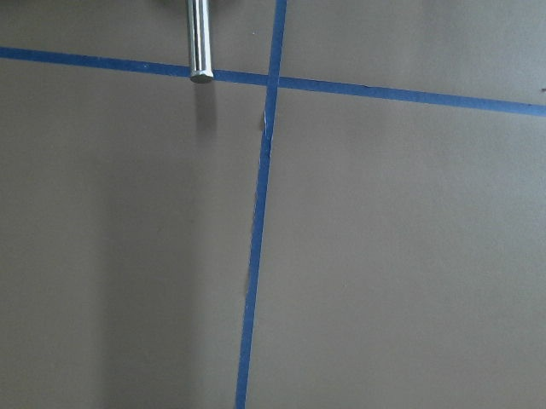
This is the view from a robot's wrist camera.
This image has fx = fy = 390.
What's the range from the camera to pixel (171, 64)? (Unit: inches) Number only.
14.4
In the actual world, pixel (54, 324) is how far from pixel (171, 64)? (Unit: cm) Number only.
26.9
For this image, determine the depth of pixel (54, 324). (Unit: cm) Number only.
37.3
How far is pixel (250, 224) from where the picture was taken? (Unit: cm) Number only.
37.5
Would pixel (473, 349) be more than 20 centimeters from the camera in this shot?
yes
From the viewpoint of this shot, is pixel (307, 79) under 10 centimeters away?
no
